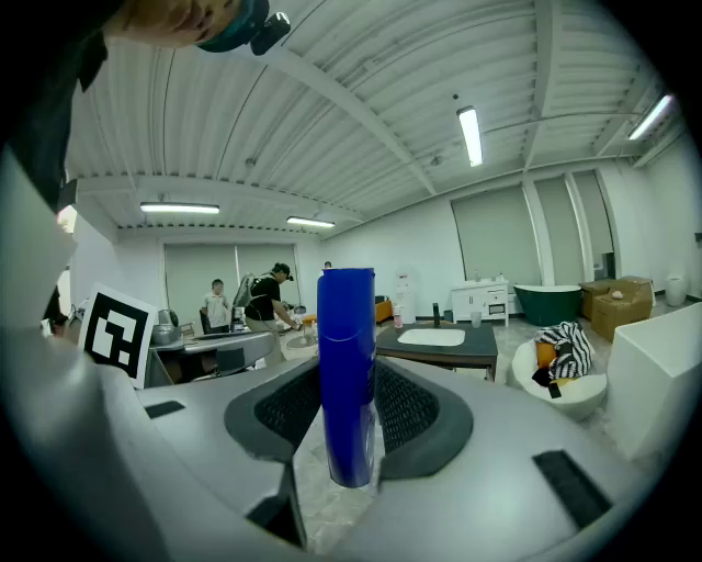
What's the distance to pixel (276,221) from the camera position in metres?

3.73

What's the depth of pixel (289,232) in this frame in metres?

4.63

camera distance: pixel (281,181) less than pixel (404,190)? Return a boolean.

true

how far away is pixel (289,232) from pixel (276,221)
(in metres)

0.90

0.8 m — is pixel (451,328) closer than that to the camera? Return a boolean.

false

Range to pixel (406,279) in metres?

3.48

